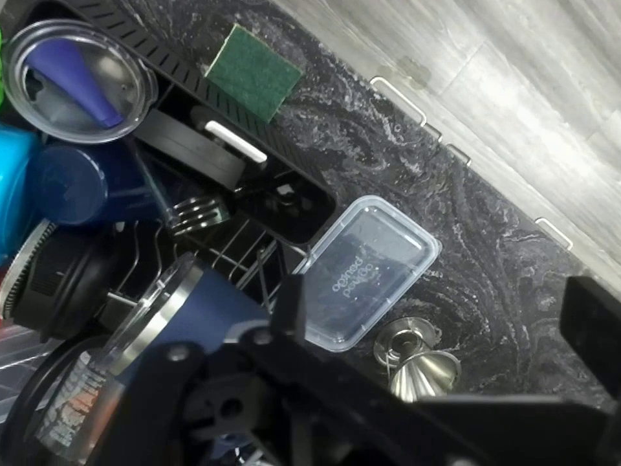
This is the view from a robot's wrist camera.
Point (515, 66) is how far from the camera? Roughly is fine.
1.55 meters
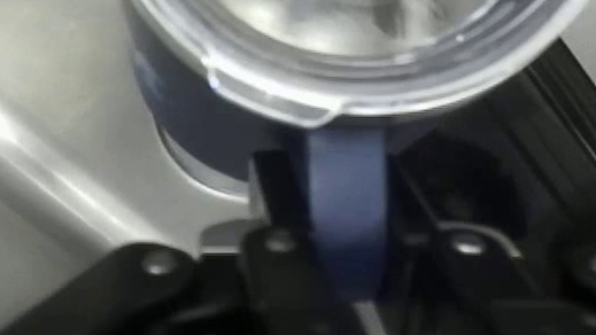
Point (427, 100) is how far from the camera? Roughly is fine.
0.14 meters
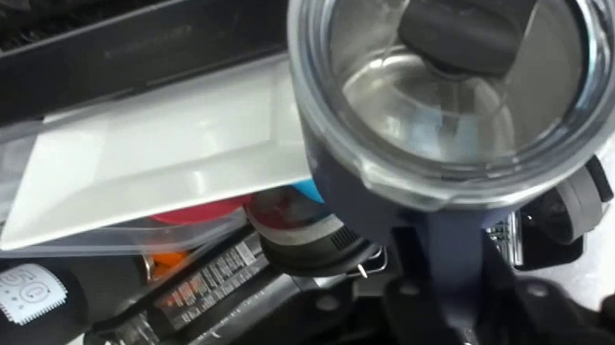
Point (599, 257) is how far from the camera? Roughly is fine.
0.74 meters
